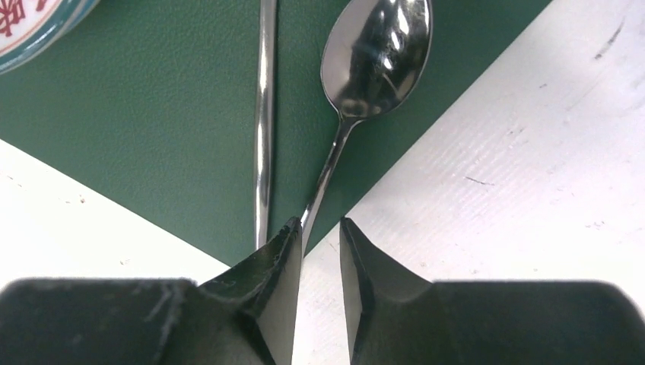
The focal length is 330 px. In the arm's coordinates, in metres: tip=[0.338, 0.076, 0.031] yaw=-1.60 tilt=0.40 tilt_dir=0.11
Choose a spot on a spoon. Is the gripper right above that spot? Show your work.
Spoon: pixel (377, 47)
Spot straight below the gripper: (322, 206)
Error right in the picture ≈ 0.021 m
Error up in the picture ≈ 0.075 m
Picture right, in the arm's axes = (cos(yaw), sin(yaw)) = (cos(-1.60), sin(-1.60)) = (-0.029, -1.000)
Picture up, in the arm's axes = (-sin(yaw), cos(yaw)) = (1.000, -0.029)
Move = error right × picture right + error up × picture up = 0.021 × (-0.029, -1.000) + 0.075 × (1.000, -0.029) = (0.074, -0.023) m
Target = tip + move = (0.338, 0.076) + (0.074, -0.023) = (0.412, 0.053) m
Length of the move = √(0.074² + (-0.023)²) = 0.077 m
Lined up (within 0.02 m)? 0.077 ≥ 0.02, so no
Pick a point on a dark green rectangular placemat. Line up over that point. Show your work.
Dark green rectangular placemat: pixel (128, 106)
Spot straight below the gripper: (322, 206)
Error right in the picture ≈ -0.086 m
Error up in the picture ≈ 0.049 m
Picture right, in the arm's axes = (cos(yaw), sin(yaw)) = (cos(-1.60), sin(-1.60)) = (-0.029, -1.000)
Picture up, in the arm's axes = (-sin(yaw), cos(yaw)) = (1.000, -0.029)
Move = error right × picture right + error up × picture up = -0.086 × (-0.029, -1.000) + 0.049 × (1.000, -0.029) = (0.051, 0.085) m
Target = tip + move = (0.338, 0.076) + (0.051, 0.085) = (0.389, 0.161) m
Length of the move = √(0.051² + 0.085²) = 0.099 m
Lined up already (within 0.02 m)? 0.099 ≥ 0.02, so no
